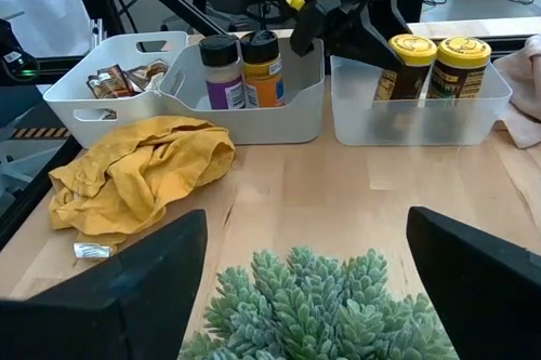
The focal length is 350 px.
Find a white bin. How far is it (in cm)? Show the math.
Pixel: (417, 121)
Edge pixels: (332, 101), (507, 101)
Apparent size = 507 − 332 = 175 px
Actual size ≈ 17.6 cm
Distance from the camera = focal length × actual size ÷ apparent size = 350 × 17.6 ÷ 175 = 35.2 cm
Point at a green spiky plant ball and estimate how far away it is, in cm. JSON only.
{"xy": [315, 311], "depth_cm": 14.4}
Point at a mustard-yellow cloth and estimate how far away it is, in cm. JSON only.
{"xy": [163, 155], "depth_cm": 37.1}
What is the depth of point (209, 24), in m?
0.550
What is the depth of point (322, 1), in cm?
31.6
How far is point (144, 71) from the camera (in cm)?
55.8
